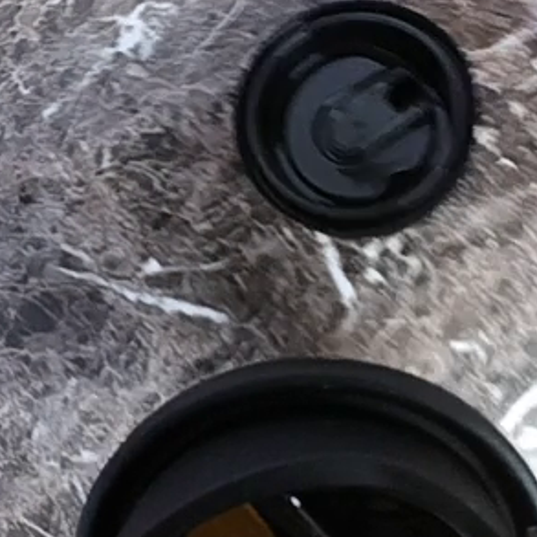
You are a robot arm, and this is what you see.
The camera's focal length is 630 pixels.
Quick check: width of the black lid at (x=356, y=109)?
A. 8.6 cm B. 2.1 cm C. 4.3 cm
A
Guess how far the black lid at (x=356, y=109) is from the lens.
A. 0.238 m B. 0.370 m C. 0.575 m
A
